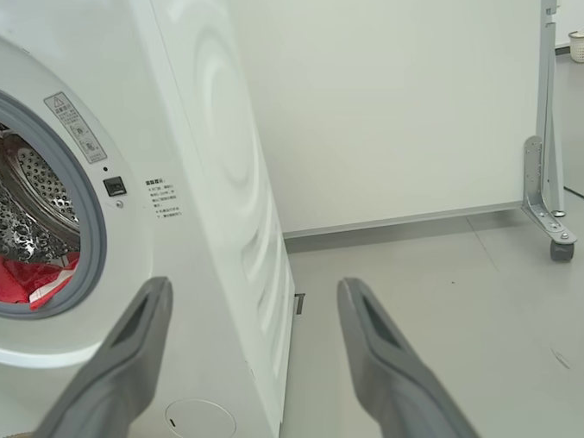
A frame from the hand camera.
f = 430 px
How much distance lies between the machine at (x=204, y=201) and the spot at pixel (x=17, y=274), point to point? Approx. 328 mm.
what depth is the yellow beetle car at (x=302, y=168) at No yellow beetle car in view.
What's the distance from my viewpoint to the spot at pixel (x=521, y=198)? Approx. 987 mm.
Which one is deeper in the image, the spot at pixel (x=440, y=175) or the spot at pixel (x=228, y=416)? The spot at pixel (x=440, y=175).
